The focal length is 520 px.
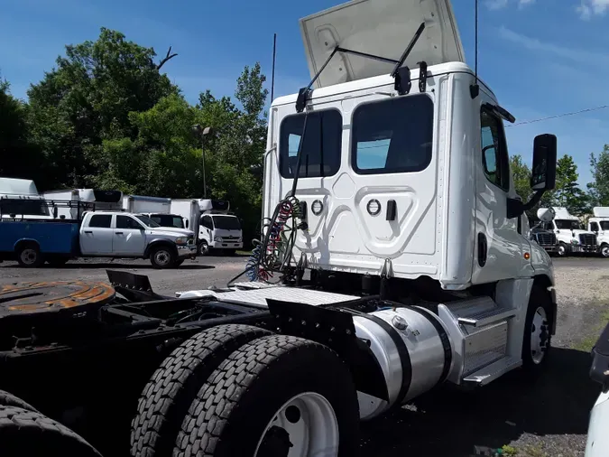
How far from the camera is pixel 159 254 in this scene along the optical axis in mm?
18234

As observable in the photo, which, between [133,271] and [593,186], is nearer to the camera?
[133,271]

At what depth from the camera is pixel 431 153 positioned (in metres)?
4.30

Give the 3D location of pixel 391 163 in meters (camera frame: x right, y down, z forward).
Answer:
(0.77, -0.57, 4.57)

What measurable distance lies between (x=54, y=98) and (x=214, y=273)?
35.7 metres

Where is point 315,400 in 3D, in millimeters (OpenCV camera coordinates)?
(57, 903, 2711)

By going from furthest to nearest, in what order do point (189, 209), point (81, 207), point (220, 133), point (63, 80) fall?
point (63, 80) → point (220, 133) → point (189, 209) → point (81, 207)

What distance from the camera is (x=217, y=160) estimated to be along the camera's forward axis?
32625 mm

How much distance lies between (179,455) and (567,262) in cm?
2851

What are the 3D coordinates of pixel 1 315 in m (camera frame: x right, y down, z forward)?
(-1.32, 0.38, 2.25)

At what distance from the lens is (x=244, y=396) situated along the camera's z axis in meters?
2.29

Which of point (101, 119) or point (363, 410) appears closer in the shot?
point (363, 410)

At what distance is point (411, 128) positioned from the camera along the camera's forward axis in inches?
176

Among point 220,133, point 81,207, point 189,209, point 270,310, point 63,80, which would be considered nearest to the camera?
point 270,310

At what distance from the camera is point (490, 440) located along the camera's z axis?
3.99 m

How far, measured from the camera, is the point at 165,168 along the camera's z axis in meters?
30.9

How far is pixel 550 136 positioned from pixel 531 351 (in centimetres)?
222

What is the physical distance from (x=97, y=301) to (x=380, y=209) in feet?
8.78

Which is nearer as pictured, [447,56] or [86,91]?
[447,56]

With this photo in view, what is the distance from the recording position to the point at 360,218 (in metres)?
4.68

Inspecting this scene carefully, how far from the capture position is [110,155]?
31.2m

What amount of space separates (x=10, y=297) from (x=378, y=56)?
12.4ft

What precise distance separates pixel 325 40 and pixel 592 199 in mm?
54642
